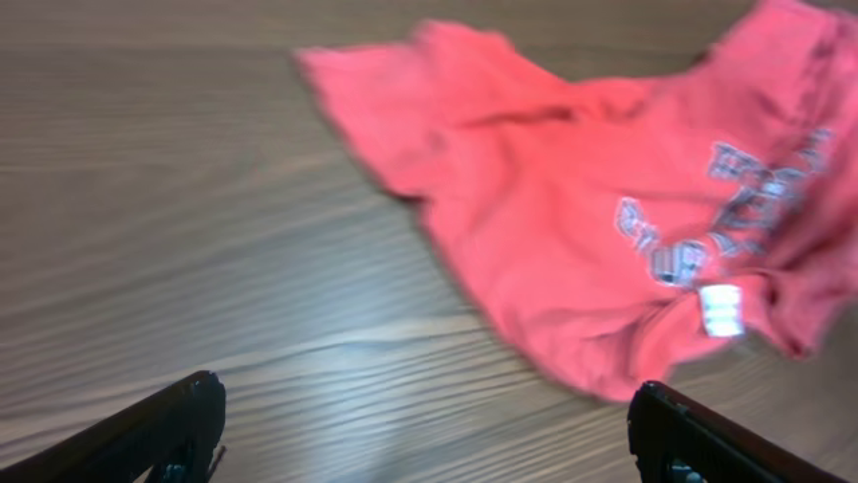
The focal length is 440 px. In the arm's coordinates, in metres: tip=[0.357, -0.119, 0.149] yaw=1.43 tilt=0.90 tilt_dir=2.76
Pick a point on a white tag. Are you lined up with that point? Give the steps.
White tag: at (719, 295)
Going straight down, the gripper lands at: (341, 417)
Error right in the picture ~ 0.255 m
Error up in the picture ~ 0.083 m
Picture right, in the arm's axes = (cos(yaw), sin(yaw)) = (cos(1.43), sin(1.43)) = (0.140, 0.990)
Picture up, in the arm's axes = (-sin(yaw), cos(yaw)) = (-0.990, 0.140)
Move = error right * picture right + error up * picture up = 0.255 * (0.140, 0.990) + 0.083 * (-0.990, 0.140) = (-0.046, 0.264) m
Goal = tip + move = (0.357, -0.119) + (-0.046, 0.264) = (0.311, 0.145) m
Distance to move = sqrt((-0.046)**2 + 0.264**2) = 0.268 m
Lined up (within 0.02 m)? 0.268 >= 0.02, so no
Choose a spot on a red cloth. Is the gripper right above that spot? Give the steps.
Red cloth: at (611, 189)
Going straight down, the gripper lands at: (341, 417)
Error right in the picture ~ 0.204 m
Error up in the picture ~ 0.175 m
Picture right, in the arm's axes = (cos(yaw), sin(yaw)) = (cos(1.43), sin(1.43)) = (0.140, 0.990)
Picture up, in the arm's axes = (-sin(yaw), cos(yaw)) = (-0.990, 0.140)
Move = error right * picture right + error up * picture up = 0.204 * (0.140, 0.990) + 0.175 * (-0.990, 0.140) = (-0.145, 0.226) m
Goal = tip + move = (0.357, -0.119) + (-0.145, 0.226) = (0.212, 0.107) m
Distance to move = sqrt((-0.145)**2 + 0.226**2) = 0.269 m
Lined up (within 0.02 m)? 0.269 >= 0.02, so no
